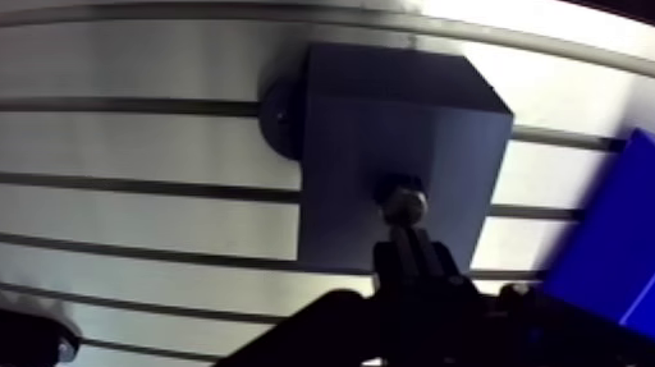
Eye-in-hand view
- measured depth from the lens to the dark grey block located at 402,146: 17.1 cm
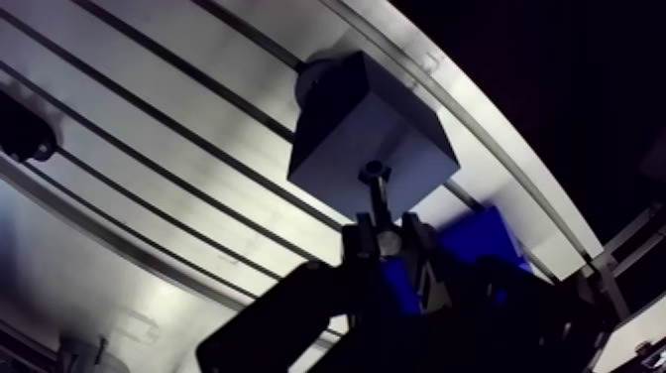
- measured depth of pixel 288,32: 23.6 cm
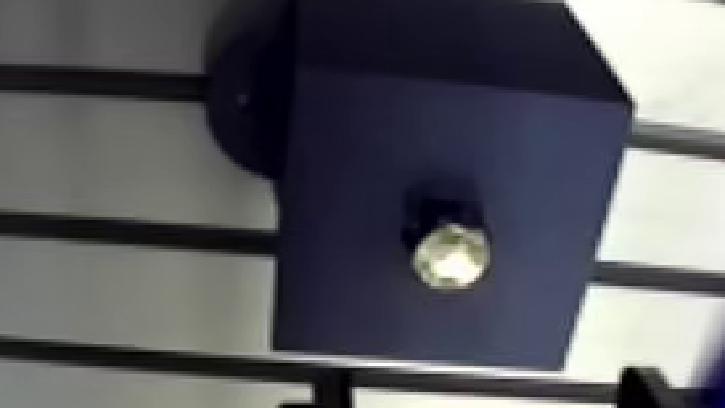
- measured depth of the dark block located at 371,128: 21.6 cm
